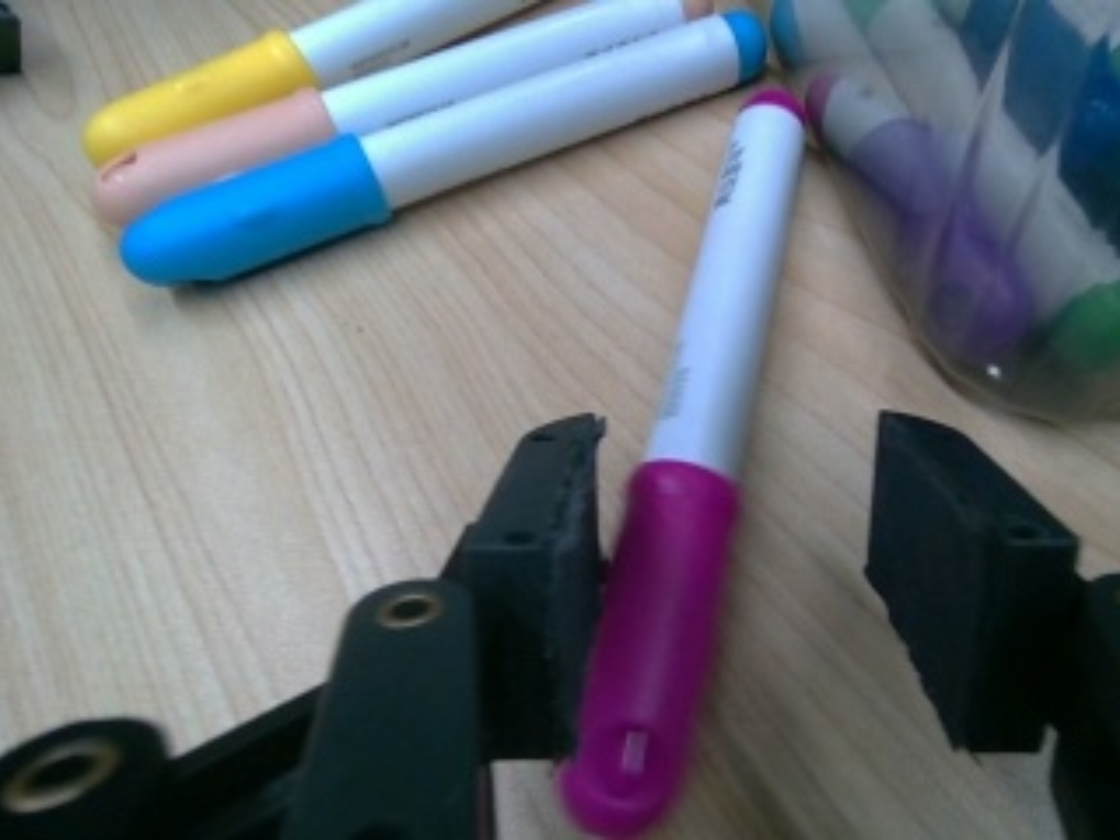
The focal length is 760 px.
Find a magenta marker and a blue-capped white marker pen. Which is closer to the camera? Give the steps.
Magenta marker: pixel (663, 596), depth ~ 8.8 cm
Blue-capped white marker pen: pixel (323, 194), depth ~ 14.1 cm
Comparison: 8.8 < 14.1
Closer: magenta marker
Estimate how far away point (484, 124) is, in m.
0.149
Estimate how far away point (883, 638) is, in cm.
10.9
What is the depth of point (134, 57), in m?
0.189
